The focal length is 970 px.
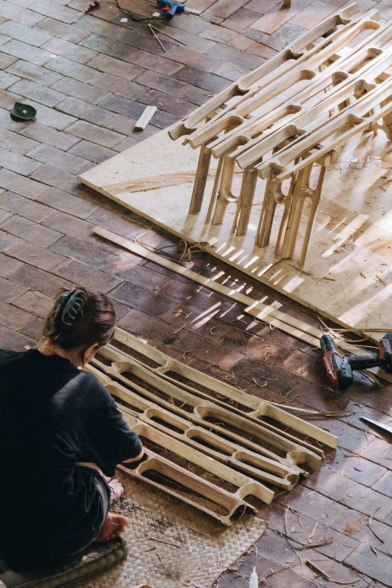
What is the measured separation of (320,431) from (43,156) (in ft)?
7.65

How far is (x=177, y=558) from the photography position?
11.2 ft

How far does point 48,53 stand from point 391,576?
153 inches

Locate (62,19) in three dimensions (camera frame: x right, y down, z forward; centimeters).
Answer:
(-87, -178, 625)

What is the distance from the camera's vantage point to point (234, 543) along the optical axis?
11.4 feet

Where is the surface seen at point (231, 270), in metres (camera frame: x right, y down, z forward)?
(0.17, -0.11, 4.64)

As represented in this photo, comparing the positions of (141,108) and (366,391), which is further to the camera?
(141,108)

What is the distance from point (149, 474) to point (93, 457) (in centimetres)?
62

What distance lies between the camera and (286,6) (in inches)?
249

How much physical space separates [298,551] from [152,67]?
11.1ft

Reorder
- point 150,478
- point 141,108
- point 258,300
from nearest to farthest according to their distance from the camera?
1. point 150,478
2. point 258,300
3. point 141,108

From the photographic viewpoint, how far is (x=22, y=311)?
438 centimetres

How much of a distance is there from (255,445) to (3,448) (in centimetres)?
121

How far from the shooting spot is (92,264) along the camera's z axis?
4634 millimetres

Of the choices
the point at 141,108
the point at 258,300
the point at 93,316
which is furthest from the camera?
the point at 141,108

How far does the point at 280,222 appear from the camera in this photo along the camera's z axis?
15.8 ft

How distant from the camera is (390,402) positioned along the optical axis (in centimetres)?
402

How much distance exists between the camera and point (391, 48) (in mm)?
4857

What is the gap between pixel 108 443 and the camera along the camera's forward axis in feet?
10.3

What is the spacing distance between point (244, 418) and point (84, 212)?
1.58 metres

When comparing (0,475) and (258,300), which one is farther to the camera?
(258,300)

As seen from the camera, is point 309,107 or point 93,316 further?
point 309,107

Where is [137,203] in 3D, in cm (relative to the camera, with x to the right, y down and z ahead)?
(-30, -46, 495)
